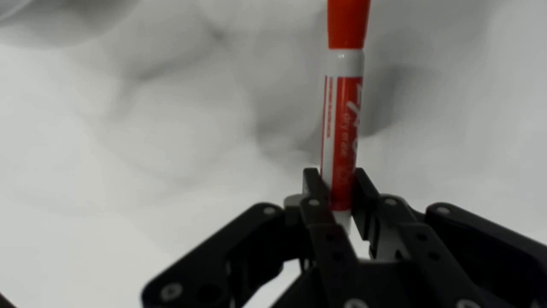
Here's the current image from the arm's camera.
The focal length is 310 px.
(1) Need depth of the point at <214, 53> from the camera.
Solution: 19.6 cm
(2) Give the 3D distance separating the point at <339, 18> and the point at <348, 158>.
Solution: 6.3 cm
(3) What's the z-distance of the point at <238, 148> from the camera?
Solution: 21.7 cm
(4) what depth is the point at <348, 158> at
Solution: 15.1 cm
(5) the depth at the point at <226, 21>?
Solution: 18.8 cm
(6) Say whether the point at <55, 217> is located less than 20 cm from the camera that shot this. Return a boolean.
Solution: False
